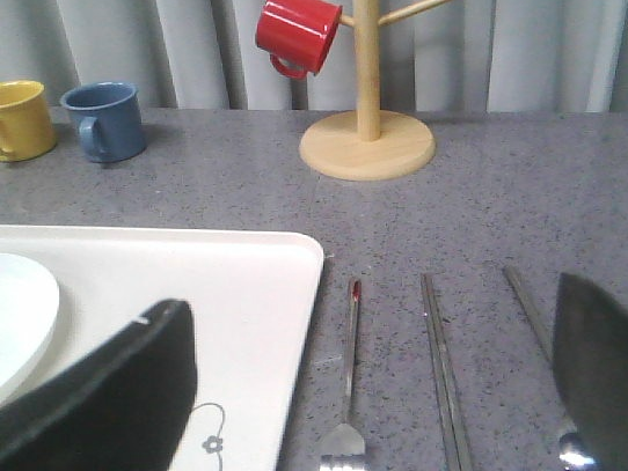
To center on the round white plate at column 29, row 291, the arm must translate left.
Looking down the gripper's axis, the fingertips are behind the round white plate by 27.1 centimetres.
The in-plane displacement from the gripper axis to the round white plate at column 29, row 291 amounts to 25.5 centimetres to the left and 15.6 centimetres down.
